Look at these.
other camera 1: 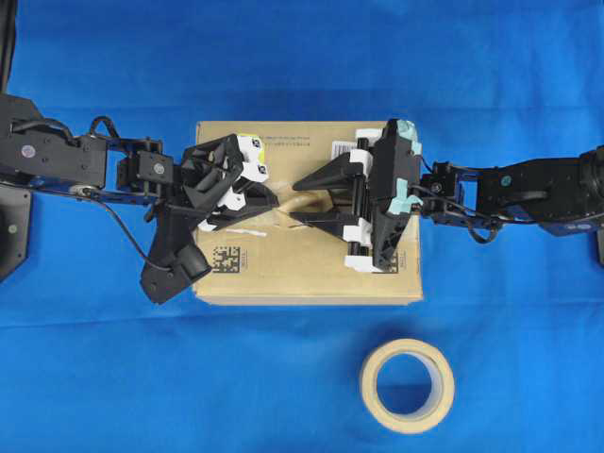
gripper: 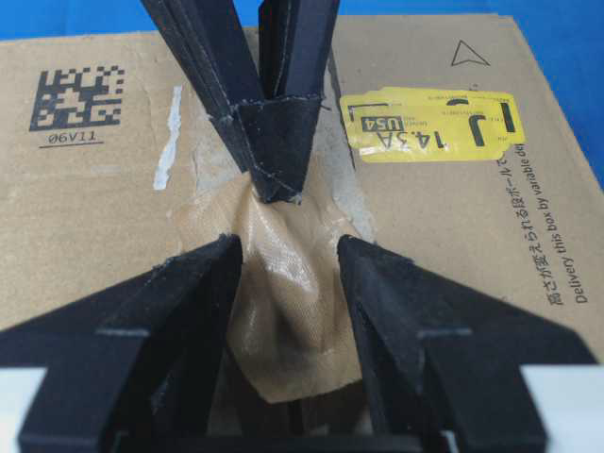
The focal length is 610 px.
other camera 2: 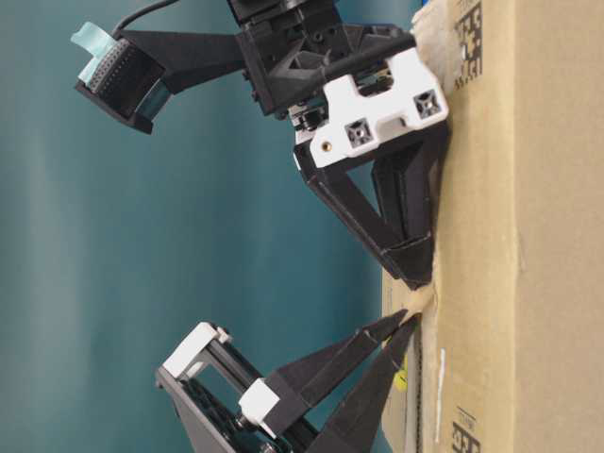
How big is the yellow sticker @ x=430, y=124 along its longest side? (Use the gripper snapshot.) Maybe 6.3 cm.
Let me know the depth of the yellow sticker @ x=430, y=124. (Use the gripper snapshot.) Around 20.4 cm.
